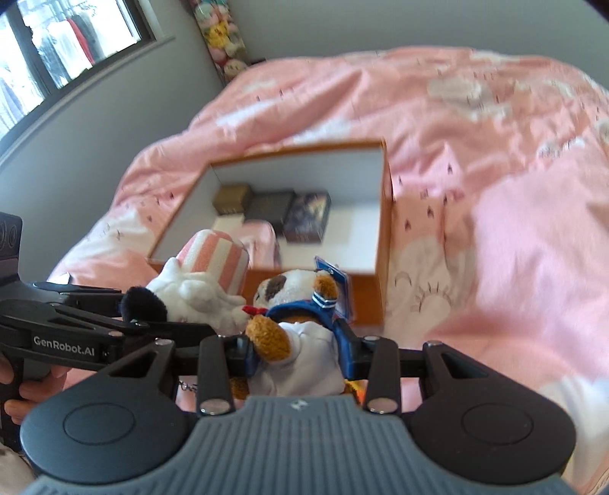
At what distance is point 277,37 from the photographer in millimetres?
1509

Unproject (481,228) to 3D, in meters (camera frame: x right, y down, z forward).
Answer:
(0.208, -0.033, 0.278)

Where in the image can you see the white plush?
[202,286]

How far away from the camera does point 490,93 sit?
0.508 metres

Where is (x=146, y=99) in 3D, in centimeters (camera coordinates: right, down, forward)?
(-94.8, -97.9, 138.9)

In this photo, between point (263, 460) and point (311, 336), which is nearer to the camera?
point (263, 460)

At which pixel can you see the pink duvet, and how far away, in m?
[495, 190], 0.297 m

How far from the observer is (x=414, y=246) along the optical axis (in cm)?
36.7

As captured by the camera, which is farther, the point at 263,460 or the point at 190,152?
the point at 190,152

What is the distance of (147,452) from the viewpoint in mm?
39

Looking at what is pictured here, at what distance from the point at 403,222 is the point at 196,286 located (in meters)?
0.313

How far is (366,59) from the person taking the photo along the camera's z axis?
877mm

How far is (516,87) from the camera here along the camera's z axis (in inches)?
21.77

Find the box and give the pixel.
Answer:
[384,235]

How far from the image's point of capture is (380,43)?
148.6 cm

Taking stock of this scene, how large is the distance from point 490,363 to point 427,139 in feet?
1.259

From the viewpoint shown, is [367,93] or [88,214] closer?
[367,93]

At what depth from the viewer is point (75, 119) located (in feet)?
3.299

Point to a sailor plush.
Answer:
(300, 324)

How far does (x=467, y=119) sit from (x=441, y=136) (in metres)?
0.110

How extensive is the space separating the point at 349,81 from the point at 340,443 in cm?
65.9
